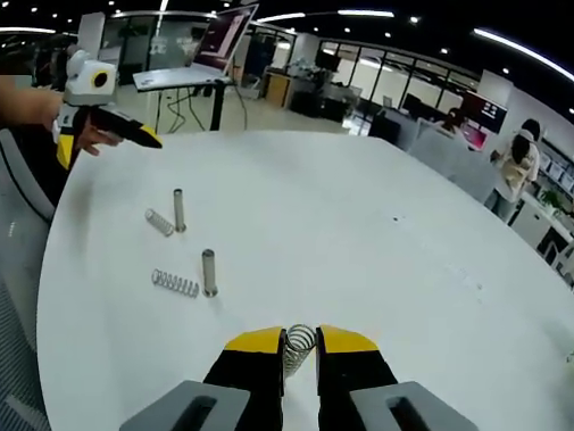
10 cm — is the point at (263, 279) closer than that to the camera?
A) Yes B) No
B
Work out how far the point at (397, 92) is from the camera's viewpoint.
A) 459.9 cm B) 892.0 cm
A
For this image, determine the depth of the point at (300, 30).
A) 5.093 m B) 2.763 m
A
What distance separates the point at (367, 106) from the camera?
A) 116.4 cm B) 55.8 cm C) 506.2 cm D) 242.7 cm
C
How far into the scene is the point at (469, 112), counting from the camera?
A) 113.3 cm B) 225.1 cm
B
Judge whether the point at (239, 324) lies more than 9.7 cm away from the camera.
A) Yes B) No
A
